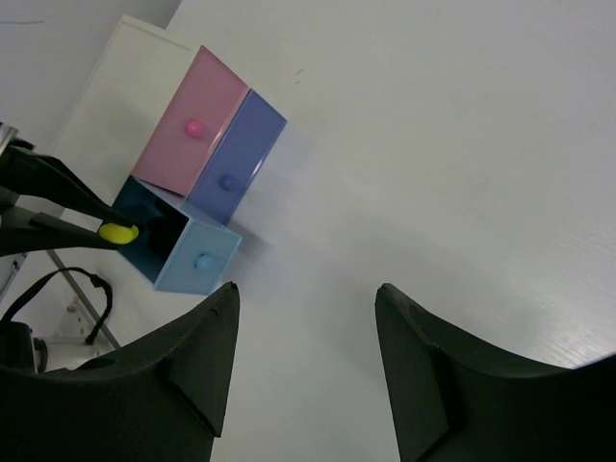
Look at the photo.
[request] To measure how far the yellow cap seen at <118, 232> is from the gripper, holding the tape's zero end at the gripper, which way would the tape run as seen from the camera, right or left?
[reply] left
[request] Which side of the image, right or left, is nearer to the shut pink drawer seen at <193, 126>?
[reply] left
